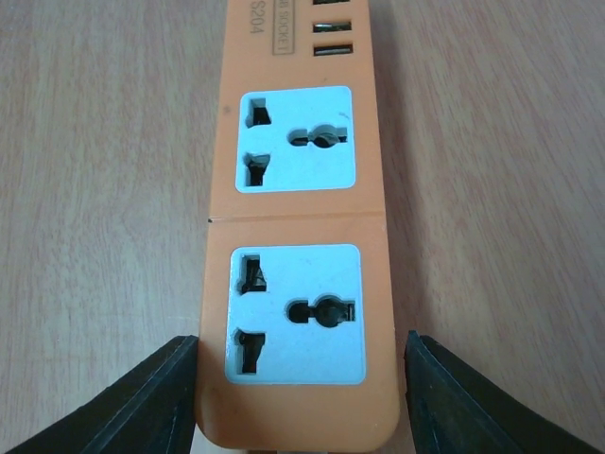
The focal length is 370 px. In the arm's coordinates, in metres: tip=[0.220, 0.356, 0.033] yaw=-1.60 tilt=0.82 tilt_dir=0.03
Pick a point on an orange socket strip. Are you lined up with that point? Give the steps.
Orange socket strip: at (285, 44)
Where the gripper would land if lowered straight down: (302, 356)
Error right in the image ≈ -0.005 m
Error up in the image ≈ 0.095 m
Image right, in the arm's axes = (cos(yaw), sin(yaw)) = (cos(-1.60), sin(-1.60)) = (-0.029, -1.000)
Image up, in the arm's axes = (-sin(yaw), cos(yaw)) = (1.000, -0.029)
Move = error right × image right + error up × image up = -0.005 × (-0.029, -1.000) + 0.095 × (1.000, -0.029) = (0.095, 0.002) m
Target = tip + move = (0.220, 0.356) + (0.095, 0.002) = (0.315, 0.358) m
Length of the move = √(0.095² + 0.002²) = 0.095 m
Lined up (within 0.02 m)? 0.095 ≥ 0.02, so no
